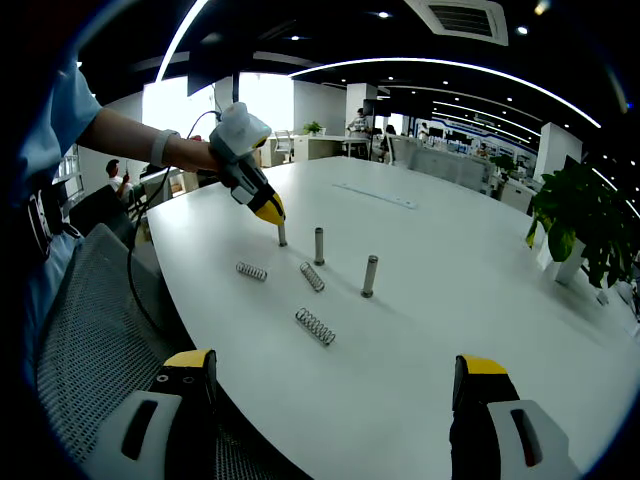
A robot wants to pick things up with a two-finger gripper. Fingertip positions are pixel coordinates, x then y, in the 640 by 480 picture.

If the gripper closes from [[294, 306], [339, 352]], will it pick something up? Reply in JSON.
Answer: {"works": true}

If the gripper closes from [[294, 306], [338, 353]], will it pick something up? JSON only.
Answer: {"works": true}

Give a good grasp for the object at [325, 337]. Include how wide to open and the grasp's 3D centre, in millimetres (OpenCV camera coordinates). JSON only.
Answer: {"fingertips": [[296, 308], [337, 350]], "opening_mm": 75, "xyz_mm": [-16, 80, 226]}

